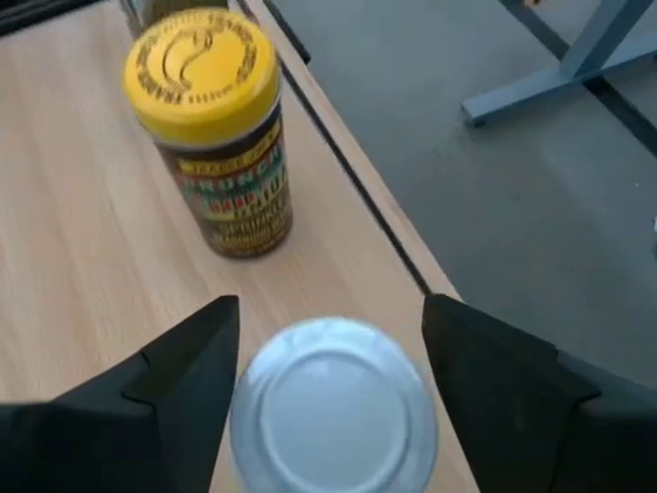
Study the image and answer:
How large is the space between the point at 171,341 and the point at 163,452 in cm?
2.2

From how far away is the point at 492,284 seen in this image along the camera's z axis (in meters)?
1.12

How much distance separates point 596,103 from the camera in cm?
134.7

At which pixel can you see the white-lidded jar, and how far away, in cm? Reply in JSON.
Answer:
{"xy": [326, 403], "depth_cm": 8.0}

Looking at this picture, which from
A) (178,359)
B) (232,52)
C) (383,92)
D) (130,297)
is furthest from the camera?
(383,92)

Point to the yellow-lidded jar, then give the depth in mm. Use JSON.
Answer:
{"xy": [214, 130], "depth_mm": 130}

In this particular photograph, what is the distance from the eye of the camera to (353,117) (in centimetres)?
131.5

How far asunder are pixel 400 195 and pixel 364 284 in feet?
3.37

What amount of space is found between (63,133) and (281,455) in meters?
0.25

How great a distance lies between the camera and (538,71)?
133.8 centimetres

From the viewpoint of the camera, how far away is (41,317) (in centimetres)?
20.6

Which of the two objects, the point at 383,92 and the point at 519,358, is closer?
the point at 519,358

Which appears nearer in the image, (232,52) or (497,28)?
(232,52)

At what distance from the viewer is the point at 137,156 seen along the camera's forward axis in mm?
244

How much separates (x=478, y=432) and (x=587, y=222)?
127.7 cm

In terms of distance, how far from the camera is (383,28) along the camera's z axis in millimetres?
1463

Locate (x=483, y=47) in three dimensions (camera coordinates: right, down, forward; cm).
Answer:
(48.6, -62.9, 143.6)

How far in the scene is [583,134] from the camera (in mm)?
1302

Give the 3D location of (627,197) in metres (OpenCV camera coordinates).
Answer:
(0.778, -0.128, 1.224)
